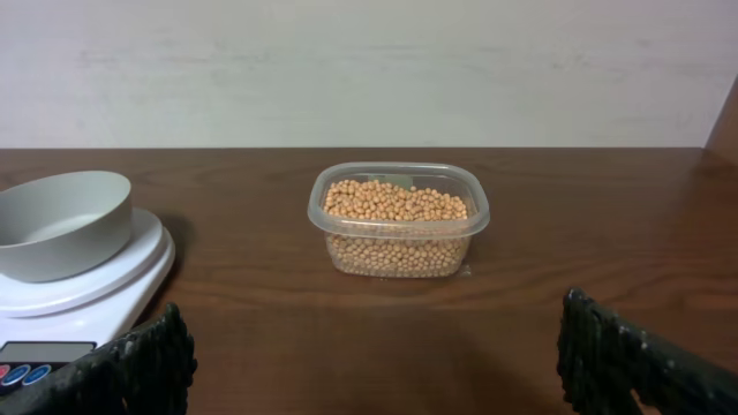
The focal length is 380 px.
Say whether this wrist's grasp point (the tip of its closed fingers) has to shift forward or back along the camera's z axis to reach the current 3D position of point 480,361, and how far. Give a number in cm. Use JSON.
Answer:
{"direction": "forward", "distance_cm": 18.4}

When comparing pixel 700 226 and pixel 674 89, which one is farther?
pixel 674 89

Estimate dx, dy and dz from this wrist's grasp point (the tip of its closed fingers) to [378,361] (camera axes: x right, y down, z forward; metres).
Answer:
(0.010, 0.082, 0.185)

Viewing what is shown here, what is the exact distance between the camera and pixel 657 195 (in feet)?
1.601

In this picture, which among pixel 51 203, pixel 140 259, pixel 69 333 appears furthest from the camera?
pixel 51 203

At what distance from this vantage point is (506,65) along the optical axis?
1.848 ft

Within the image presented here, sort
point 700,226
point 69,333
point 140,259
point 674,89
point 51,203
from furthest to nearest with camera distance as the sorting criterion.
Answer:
point 674,89
point 700,226
point 51,203
point 140,259
point 69,333

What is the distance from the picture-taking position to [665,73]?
1.872 feet

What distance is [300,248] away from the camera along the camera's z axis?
395 millimetres

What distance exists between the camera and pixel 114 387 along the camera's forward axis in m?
0.070

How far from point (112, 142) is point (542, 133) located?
2.347ft

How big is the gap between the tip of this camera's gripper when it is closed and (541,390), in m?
0.225

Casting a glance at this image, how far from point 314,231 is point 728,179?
585 millimetres

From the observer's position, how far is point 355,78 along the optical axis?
1.877ft

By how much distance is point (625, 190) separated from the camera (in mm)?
497

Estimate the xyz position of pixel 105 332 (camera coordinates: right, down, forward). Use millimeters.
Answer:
(-193, 95, 275)

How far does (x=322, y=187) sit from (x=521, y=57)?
0.396m

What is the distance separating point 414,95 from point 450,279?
335 millimetres

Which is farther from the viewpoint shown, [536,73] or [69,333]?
[536,73]

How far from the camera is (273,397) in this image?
25.6 centimetres

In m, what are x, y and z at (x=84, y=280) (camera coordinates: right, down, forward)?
(-0.225, 0.061, 0.297)

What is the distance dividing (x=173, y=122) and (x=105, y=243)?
1.157ft

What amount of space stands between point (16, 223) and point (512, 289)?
450 mm

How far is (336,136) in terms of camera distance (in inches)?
24.35

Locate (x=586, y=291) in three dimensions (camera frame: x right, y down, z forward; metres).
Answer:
(0.202, 0.079, 0.340)

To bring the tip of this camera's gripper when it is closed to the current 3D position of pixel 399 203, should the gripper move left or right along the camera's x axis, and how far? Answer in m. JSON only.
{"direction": "right", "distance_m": 0.034}

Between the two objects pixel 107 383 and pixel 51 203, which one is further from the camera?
pixel 51 203
